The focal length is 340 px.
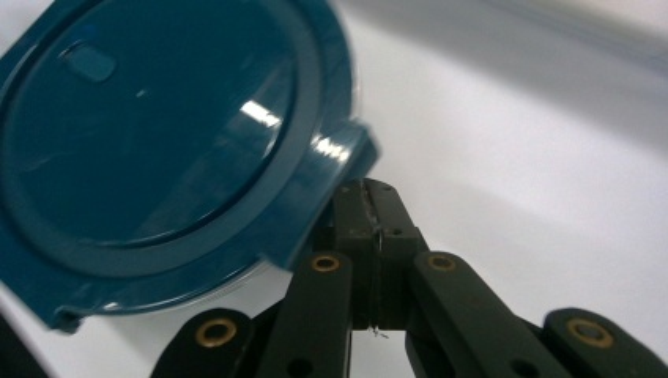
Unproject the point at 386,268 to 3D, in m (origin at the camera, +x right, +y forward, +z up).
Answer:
(0.012, 0.076, -0.018)

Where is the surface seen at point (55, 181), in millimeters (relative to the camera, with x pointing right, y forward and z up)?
(-78, 96, 2)

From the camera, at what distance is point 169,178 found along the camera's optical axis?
0.092 m

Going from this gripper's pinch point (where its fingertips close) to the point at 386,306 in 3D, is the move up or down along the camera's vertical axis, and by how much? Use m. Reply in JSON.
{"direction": "down", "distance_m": 0.020}

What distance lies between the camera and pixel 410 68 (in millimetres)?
191

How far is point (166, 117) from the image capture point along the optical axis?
0.096 m

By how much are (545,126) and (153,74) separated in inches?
6.80

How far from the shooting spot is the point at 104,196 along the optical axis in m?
0.093

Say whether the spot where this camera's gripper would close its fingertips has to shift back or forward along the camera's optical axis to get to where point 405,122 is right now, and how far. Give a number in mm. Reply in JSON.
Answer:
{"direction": "forward", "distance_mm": 69}

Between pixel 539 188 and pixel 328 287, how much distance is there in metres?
0.140

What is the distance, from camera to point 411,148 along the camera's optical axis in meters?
0.176

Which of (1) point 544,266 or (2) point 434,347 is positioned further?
(1) point 544,266

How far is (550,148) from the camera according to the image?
0.165 meters

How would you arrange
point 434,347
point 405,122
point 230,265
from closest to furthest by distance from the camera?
point 434,347 → point 230,265 → point 405,122

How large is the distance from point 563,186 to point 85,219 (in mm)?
187

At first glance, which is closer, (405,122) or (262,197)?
(262,197)

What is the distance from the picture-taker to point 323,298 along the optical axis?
2.37 inches

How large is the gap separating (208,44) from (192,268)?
0.064 meters

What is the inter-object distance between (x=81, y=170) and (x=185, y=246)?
0.039m

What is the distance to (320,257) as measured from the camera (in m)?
0.072

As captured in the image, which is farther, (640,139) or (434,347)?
(640,139)

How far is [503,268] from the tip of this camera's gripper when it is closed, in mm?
84

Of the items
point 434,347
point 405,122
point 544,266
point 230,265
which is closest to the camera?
point 434,347

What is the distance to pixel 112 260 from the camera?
0.293 feet

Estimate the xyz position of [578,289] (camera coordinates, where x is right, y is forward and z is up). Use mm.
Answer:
(105, 146, -43)

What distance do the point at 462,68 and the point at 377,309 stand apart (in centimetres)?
15.5

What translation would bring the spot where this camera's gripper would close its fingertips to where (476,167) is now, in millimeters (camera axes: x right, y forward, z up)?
(62, 56, 17)
